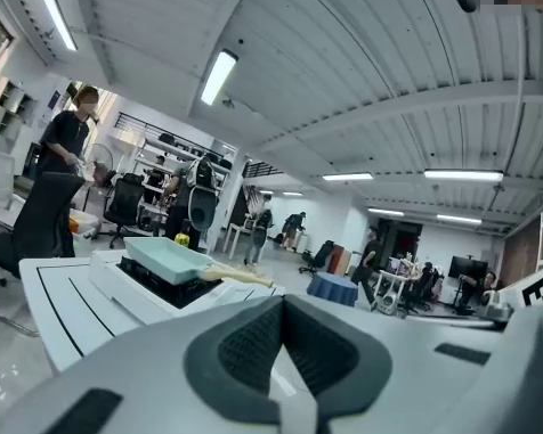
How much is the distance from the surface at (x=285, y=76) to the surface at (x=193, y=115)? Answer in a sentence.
Between the surface at (x=285, y=76) and the surface at (x=193, y=115), the distance is 2.43 m.
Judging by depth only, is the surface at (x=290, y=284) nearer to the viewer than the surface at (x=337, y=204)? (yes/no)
yes
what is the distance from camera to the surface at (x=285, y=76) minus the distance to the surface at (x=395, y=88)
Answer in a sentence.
The camera's distance to the surface at (x=285, y=76) is greater than its distance to the surface at (x=395, y=88) by 0.46 m.
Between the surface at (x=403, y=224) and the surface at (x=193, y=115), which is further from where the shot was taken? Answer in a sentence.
Of the surface at (x=193, y=115) and the surface at (x=403, y=224), the one sitting further away is the surface at (x=403, y=224).
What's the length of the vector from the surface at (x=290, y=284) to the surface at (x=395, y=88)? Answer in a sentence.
The distance separating the surface at (x=290, y=284) and the surface at (x=395, y=88) is roughly 3.49 m.
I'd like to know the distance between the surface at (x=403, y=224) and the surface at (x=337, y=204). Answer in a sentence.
The distance of the surface at (x=403, y=224) from the surface at (x=337, y=204) is about 2.40 m.
